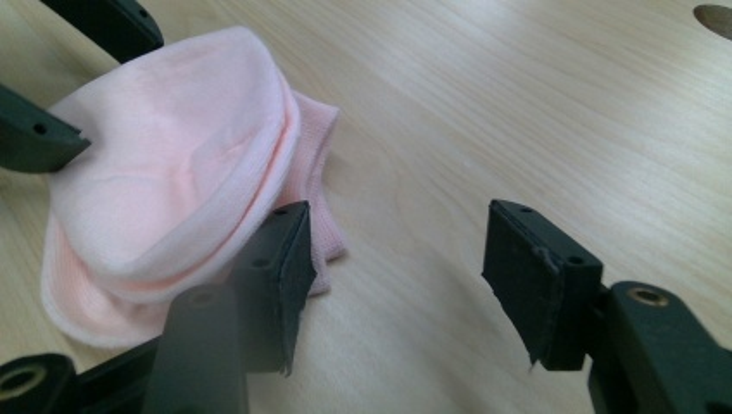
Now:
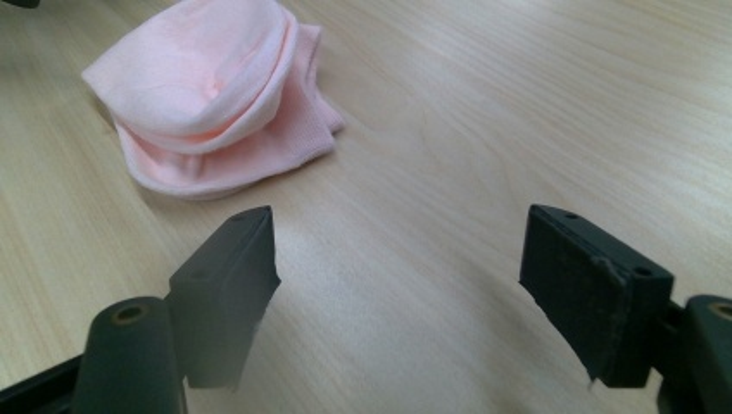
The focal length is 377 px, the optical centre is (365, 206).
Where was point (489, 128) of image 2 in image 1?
[471, 196]
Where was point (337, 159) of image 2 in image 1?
hidden
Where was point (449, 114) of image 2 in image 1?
[427, 177]
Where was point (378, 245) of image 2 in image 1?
[345, 355]
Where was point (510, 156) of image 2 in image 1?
hidden
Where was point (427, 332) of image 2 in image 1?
out of view
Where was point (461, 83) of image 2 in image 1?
[440, 139]
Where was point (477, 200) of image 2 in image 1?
[460, 291]
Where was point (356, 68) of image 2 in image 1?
hidden
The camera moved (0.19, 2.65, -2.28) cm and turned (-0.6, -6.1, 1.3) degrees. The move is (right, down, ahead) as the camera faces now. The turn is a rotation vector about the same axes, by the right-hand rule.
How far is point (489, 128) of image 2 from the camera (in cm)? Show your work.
Match in image 1: (471, 196)
Lens distortion: small
Without the rotation = (471, 196) rotated by (0.6, 6.1, -1.3) degrees = (516, 189)
Disparity in y = 189 - 128 = 61 px
Pixels from centre = 189 - 206 = -17 px
Depth = (focal length * move down - pixels from centre * move ahead) / disparity = (377 * 2.65 - (-17) * (-2.28)) / 61 = (999.05 - 38.76) / 61 = 960.29 / 61 = 15.7 cm
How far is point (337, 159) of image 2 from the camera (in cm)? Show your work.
Match in image 1: hidden, so can't triangulate
Depth ~ 14.7 cm
